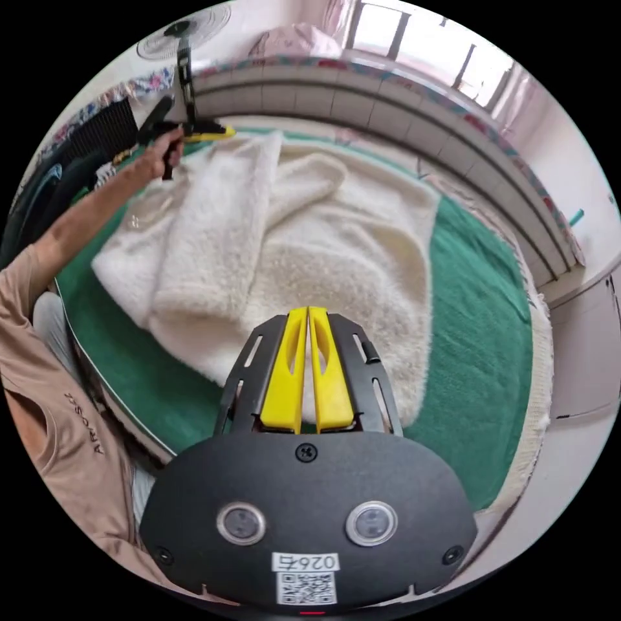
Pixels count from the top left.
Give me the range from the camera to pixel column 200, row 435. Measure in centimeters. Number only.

18.0

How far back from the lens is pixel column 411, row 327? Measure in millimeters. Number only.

239

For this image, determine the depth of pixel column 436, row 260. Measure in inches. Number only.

12.7

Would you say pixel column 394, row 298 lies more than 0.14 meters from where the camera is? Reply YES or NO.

YES

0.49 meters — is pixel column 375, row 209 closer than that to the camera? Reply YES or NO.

YES

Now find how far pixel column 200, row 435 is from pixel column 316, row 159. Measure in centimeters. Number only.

56.9

